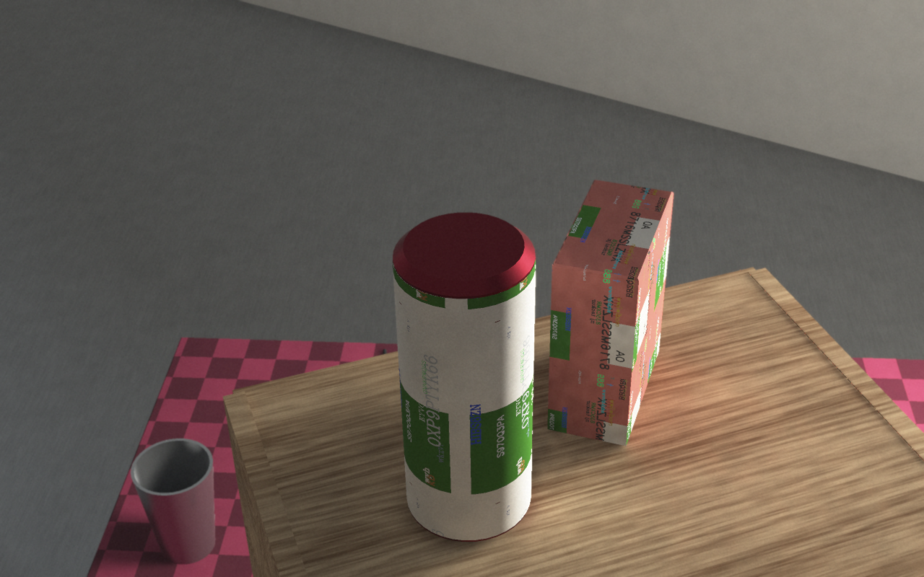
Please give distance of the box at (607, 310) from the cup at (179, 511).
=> 29.6 inches
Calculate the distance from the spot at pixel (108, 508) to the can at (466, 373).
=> 87.3 inches
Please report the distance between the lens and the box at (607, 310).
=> 21.3 inches
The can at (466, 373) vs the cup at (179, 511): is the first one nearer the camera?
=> yes
